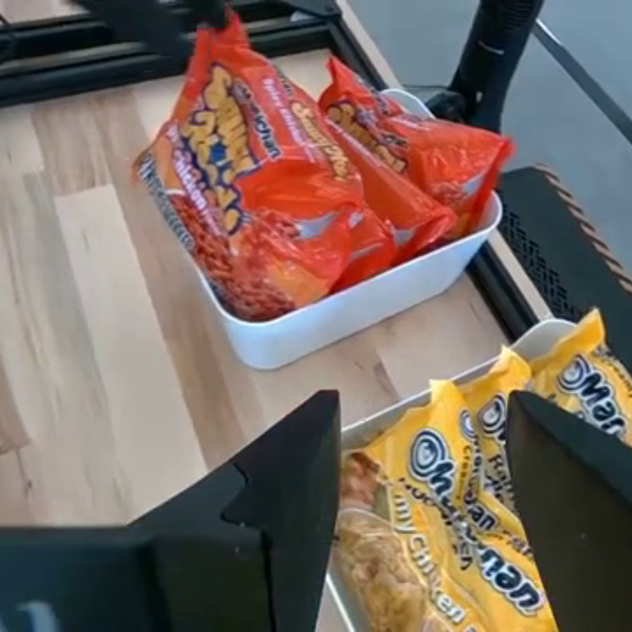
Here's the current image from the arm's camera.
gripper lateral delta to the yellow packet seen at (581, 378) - 10 centimeters right
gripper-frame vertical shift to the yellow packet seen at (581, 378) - 8 centimeters down
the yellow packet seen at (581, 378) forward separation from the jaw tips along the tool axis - 18 centimeters
